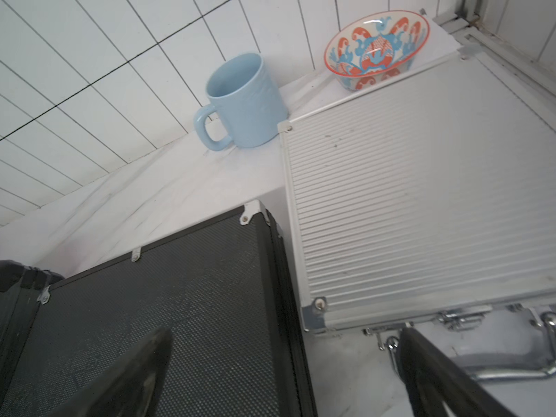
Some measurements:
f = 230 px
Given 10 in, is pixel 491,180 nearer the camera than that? yes
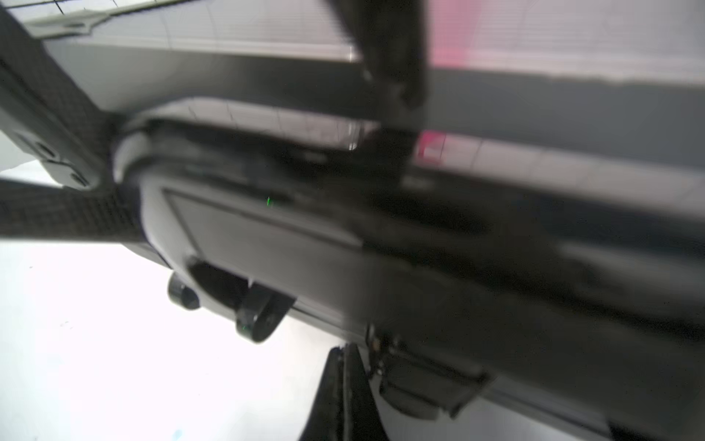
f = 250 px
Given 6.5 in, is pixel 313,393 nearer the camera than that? yes
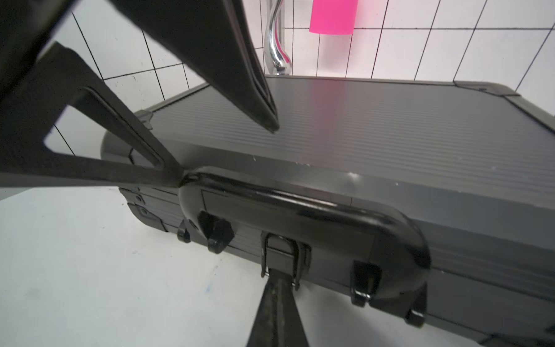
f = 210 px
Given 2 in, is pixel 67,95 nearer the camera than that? no
